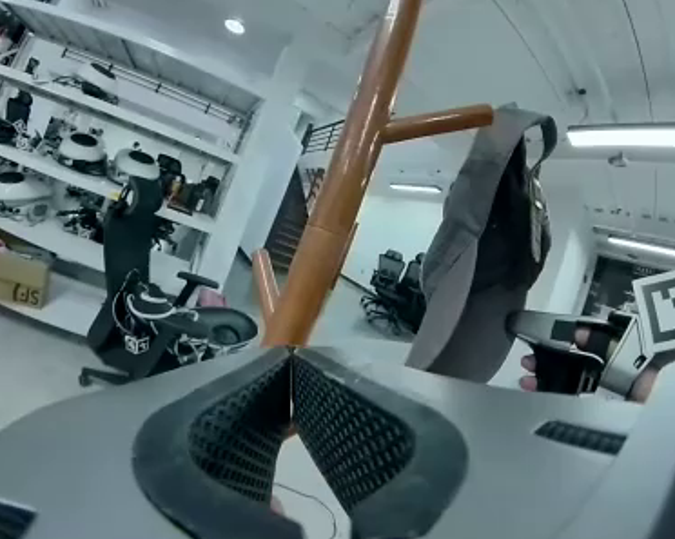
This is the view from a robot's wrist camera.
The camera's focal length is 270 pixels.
Estimate depth: point (253,93). In m, please. 1.34 meters.
please estimate depth for the side peg at (434,126)
In m, please. 0.18 meters.
Checking: how far is the cap at (494,247) from my camera right now? In m, please. 0.28 meters.
Could you figure out which of point (175,213) and point (249,133) is farther away? Point (249,133).
Which one's nearer, point (514,371) or point (84,340)? Point (84,340).
At what distance from the camera does point (86,175) appear? In m, please. 1.16 meters.
Need depth of point (185,274) from the camera. In m, please. 1.37 meters.
Please give distance of point (84,340) from the cap at (494,247). In m, please. 2.12 meters.
